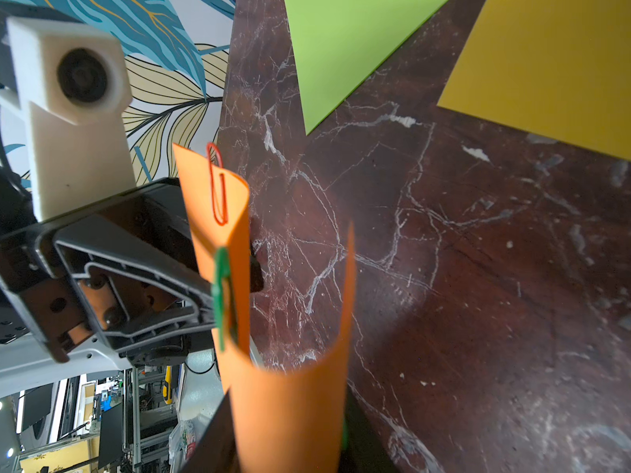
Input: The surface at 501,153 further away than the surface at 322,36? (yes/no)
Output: No
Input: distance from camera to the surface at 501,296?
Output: About 14.5 cm
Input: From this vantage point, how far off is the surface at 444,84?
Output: About 16.6 cm
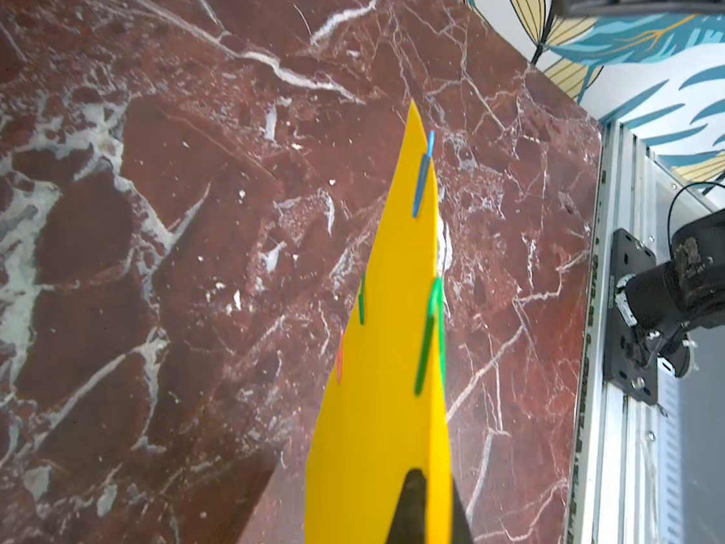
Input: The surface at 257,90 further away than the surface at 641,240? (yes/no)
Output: No
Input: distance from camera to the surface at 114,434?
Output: About 26.4 cm
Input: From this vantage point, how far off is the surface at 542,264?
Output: About 44.6 cm
